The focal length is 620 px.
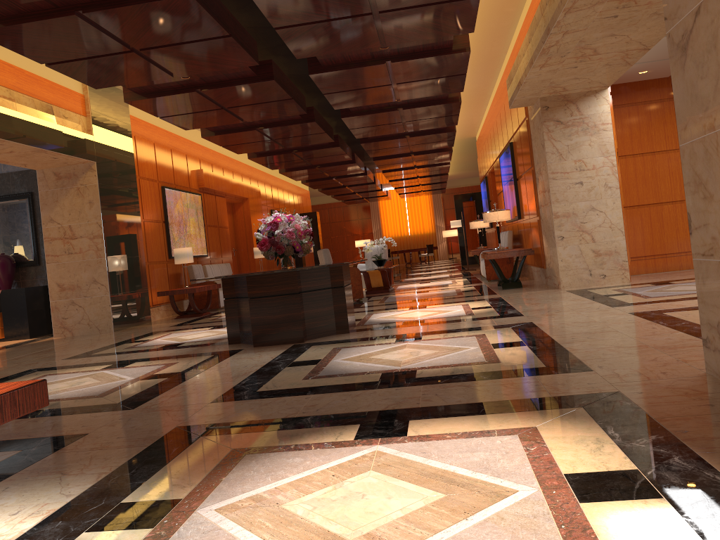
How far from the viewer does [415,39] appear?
741 centimetres

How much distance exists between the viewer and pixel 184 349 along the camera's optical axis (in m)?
6.72

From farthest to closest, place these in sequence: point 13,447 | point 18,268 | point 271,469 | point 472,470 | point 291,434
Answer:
point 18,268 > point 13,447 > point 291,434 > point 271,469 > point 472,470

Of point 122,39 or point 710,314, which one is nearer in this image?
point 710,314

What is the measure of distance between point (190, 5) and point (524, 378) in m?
4.49

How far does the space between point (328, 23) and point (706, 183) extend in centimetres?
461

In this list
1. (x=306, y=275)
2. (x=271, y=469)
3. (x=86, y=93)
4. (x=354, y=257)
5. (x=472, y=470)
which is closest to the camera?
(x=472, y=470)

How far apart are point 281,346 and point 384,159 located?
37.7 feet

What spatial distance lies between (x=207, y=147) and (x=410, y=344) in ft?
37.8

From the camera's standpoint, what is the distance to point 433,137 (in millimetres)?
14307

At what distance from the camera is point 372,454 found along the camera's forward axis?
2.53m

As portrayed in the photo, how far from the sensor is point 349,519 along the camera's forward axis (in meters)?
1.93

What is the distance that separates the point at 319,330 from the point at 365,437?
365 centimetres

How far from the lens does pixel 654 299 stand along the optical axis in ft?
21.5

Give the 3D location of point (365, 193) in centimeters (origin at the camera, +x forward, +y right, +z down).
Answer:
(2577, 22, -215)

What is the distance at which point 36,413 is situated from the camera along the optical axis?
4.13 m

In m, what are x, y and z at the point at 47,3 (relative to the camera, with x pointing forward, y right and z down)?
(5.63, -2.83, -2.19)

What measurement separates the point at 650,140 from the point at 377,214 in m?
24.2

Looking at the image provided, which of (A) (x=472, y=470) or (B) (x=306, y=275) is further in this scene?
(B) (x=306, y=275)

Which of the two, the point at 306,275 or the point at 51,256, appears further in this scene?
the point at 51,256

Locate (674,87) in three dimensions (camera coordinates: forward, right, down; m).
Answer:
(3.25, 1.64, -0.82)

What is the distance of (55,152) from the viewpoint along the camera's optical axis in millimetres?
8924

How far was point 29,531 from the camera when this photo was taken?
2.12 meters
